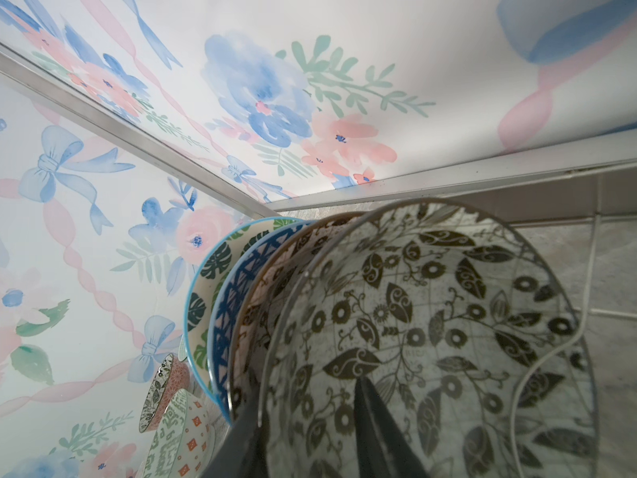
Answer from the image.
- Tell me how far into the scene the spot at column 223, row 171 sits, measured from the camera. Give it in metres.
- The spot at column 223, row 171 sits about 0.604 metres away.
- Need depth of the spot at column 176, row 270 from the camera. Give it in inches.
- The spot at column 176, row 270 sits about 25.2 inches away.
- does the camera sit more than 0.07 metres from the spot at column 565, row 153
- yes
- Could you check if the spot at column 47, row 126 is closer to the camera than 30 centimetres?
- no
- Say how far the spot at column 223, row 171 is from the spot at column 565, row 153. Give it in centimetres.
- That's roughly 57.7 centimetres.
